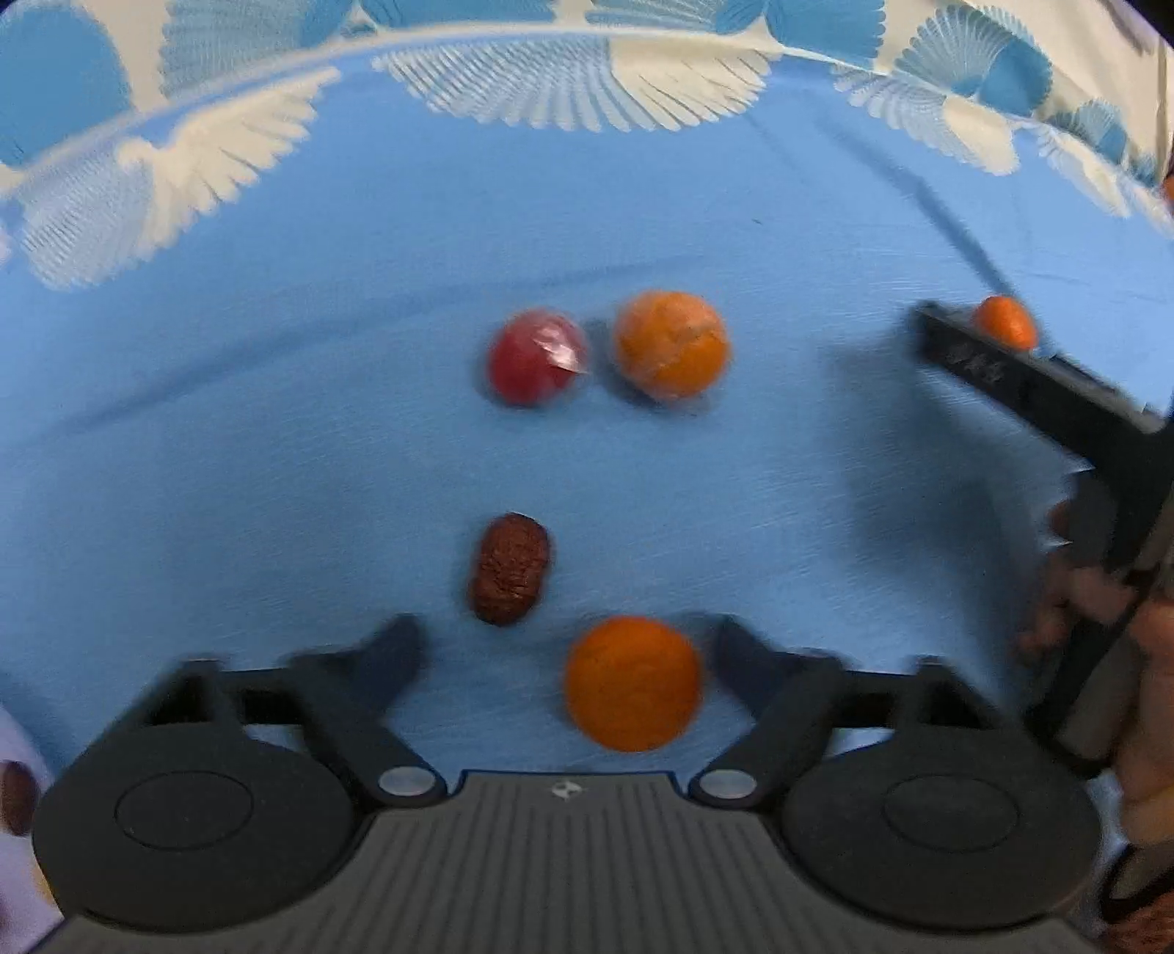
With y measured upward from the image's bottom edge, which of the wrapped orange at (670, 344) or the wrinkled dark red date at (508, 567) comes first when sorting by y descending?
the wrapped orange

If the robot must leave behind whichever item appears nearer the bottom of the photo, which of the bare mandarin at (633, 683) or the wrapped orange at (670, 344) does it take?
the wrapped orange

